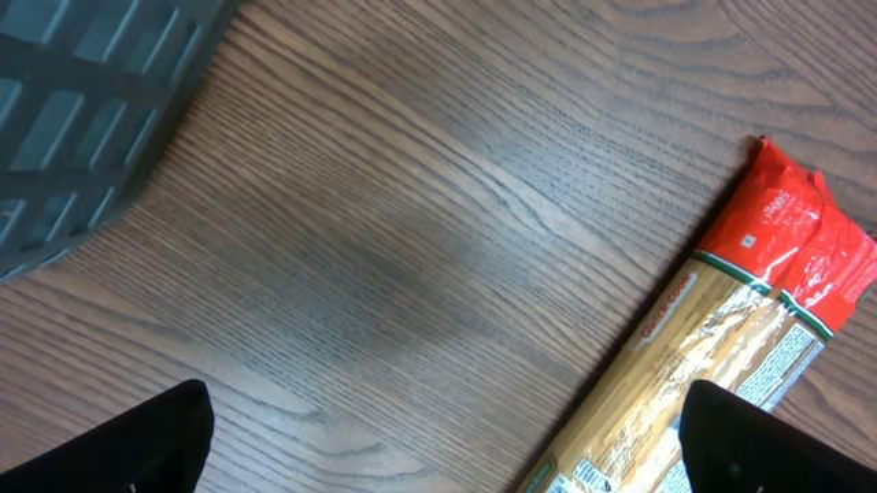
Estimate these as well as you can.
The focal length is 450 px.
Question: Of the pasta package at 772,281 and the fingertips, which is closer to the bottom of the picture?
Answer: The fingertips

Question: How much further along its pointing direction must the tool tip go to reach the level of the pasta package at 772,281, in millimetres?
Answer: 118 millimetres

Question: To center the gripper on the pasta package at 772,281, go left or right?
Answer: Right

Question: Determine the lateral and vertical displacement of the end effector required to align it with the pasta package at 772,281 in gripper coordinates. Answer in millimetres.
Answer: Right: 164 millimetres, then down: 38 millimetres

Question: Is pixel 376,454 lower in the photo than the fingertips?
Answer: Yes

